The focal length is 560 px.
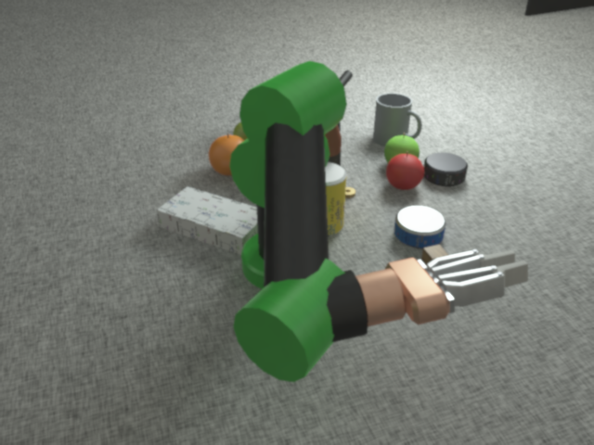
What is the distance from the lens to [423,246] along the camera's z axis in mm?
932

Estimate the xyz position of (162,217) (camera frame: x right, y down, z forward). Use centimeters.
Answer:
(-23.2, -0.9, 97.1)

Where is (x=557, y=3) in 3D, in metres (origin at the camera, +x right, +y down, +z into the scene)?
(0.986, -0.831, 2.123)

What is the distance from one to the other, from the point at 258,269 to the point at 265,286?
0.218 m

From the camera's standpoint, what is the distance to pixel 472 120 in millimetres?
1350

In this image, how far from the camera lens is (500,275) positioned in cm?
61.4

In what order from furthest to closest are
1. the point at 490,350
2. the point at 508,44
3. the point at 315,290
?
the point at 508,44
the point at 490,350
the point at 315,290

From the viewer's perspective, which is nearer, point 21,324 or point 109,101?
point 21,324

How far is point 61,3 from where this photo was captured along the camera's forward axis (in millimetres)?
2252

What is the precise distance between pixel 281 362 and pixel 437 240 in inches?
17.35

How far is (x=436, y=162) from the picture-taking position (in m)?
1.110

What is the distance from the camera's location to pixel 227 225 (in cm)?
93.0

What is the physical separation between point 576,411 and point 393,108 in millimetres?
705

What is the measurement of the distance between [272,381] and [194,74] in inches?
43.99

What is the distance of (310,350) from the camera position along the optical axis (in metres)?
0.566

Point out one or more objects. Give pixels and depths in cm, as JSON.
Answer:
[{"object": "mug", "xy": [393, 118], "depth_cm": 119.8}, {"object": "box", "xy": [210, 219], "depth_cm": 94.6}, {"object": "can", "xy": [419, 227], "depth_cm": 93.0}]

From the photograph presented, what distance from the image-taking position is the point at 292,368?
586 millimetres

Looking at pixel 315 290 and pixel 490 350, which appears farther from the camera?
pixel 490 350
